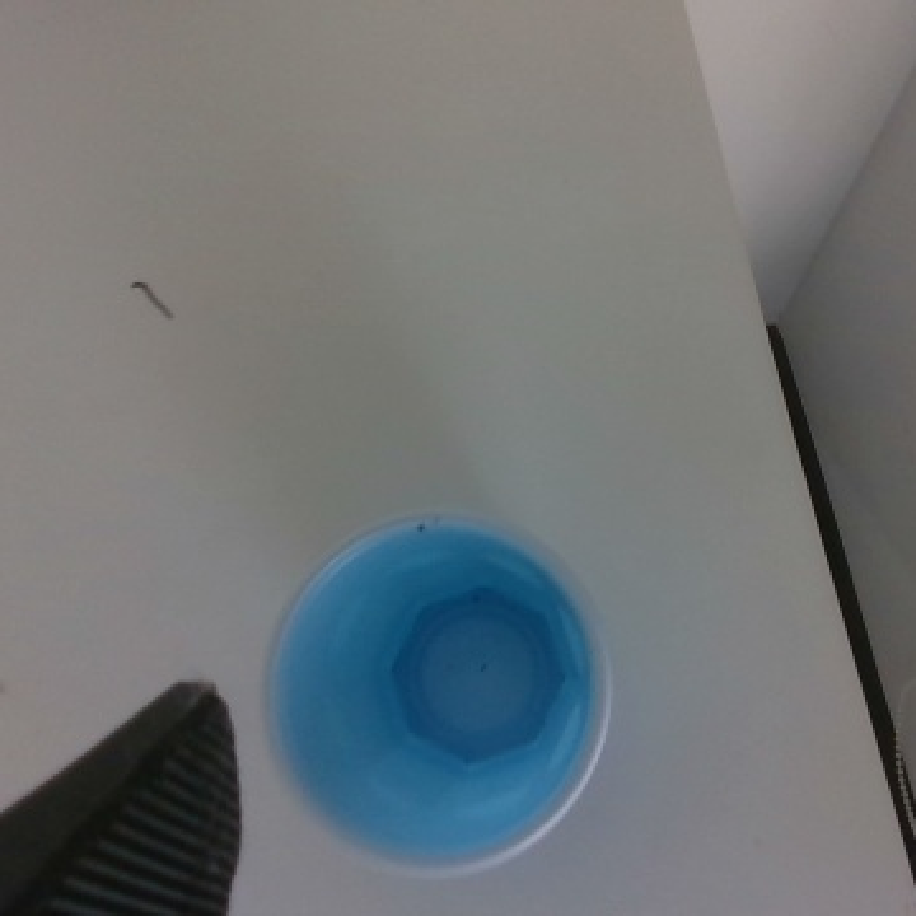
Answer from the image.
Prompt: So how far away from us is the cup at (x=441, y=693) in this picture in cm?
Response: 31.0

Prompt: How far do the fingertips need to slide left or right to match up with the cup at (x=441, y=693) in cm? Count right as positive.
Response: -2.8

